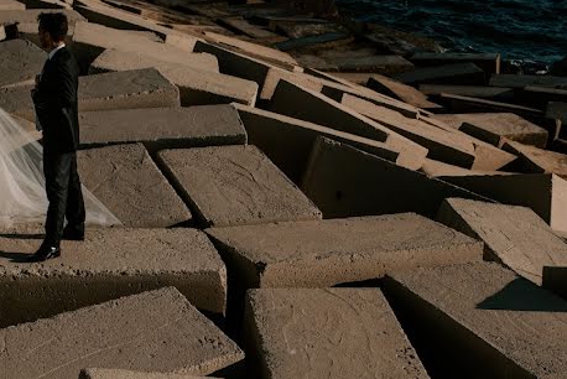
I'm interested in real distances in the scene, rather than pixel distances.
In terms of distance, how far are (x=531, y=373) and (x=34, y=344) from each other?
2137mm

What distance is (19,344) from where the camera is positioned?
4581mm

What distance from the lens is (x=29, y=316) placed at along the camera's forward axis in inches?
198

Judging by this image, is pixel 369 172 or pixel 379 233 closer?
pixel 379 233

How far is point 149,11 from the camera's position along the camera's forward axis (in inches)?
628

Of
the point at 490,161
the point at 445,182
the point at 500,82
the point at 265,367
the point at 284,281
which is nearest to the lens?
the point at 265,367

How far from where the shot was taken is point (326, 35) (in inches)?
638

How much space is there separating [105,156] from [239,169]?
816 mm

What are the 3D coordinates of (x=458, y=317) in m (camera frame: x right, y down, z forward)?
(0.82, 0.60, 4.97)

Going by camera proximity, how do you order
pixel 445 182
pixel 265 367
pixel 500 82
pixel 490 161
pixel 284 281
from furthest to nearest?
1. pixel 500 82
2. pixel 490 161
3. pixel 445 182
4. pixel 284 281
5. pixel 265 367

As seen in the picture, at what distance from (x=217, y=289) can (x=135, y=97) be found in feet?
9.20

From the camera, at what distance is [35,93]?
16.9 ft

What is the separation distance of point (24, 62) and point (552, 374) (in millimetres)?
5285

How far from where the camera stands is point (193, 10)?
56.4 ft

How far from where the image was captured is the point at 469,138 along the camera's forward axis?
10065 millimetres

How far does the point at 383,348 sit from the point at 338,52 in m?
11.3

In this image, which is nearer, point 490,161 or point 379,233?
point 379,233

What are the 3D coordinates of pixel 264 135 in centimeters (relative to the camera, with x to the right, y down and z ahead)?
(-13, -38, 757)

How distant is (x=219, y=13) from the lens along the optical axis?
17.1 metres

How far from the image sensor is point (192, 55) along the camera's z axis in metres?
9.36

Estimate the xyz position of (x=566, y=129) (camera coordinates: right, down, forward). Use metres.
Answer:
(3.31, -0.70, 12.43)

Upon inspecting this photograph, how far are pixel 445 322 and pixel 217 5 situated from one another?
13.1 meters

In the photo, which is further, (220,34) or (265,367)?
(220,34)
